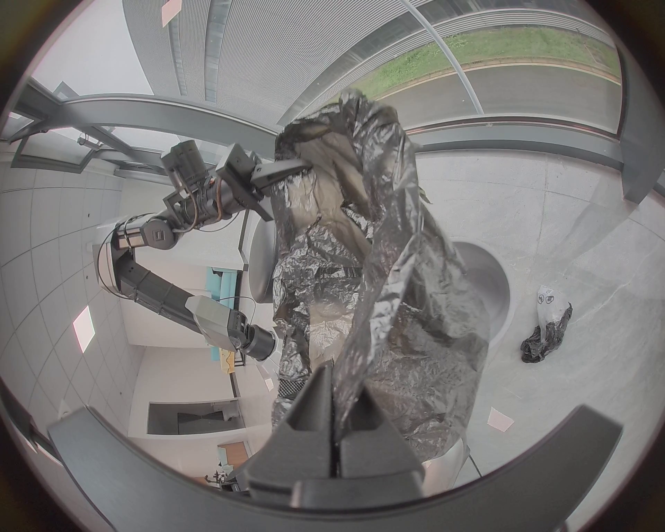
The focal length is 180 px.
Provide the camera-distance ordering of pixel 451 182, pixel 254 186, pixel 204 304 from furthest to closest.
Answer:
pixel 451 182 → pixel 204 304 → pixel 254 186

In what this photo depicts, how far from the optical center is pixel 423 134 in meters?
0.53

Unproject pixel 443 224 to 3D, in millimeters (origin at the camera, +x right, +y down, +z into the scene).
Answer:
(396, -146, 563)

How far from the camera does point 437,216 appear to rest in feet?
1.91

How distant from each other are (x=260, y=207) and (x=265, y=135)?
3.416 ft

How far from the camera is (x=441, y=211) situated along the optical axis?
571mm

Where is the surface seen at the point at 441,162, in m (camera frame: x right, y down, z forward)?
(0.405, -0.378, 0.537)

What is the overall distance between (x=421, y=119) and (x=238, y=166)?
2.265 ft

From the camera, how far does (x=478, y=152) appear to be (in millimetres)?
419

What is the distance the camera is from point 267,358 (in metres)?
0.43

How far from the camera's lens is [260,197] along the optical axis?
215 mm

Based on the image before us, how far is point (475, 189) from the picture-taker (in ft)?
1.52

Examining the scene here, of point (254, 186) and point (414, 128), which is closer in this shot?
point (254, 186)

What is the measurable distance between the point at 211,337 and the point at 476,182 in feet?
2.89

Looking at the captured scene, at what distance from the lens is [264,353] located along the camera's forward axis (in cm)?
42.8

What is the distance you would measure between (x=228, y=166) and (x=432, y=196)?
681 mm

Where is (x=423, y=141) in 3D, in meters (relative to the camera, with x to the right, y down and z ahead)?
(0.342, -0.466, 0.539)

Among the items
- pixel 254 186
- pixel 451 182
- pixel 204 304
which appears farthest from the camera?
pixel 451 182

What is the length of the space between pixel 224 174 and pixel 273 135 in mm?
1060

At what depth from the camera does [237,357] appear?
3.24 metres

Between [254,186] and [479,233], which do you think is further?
[479,233]

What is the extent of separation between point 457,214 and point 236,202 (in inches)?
25.32
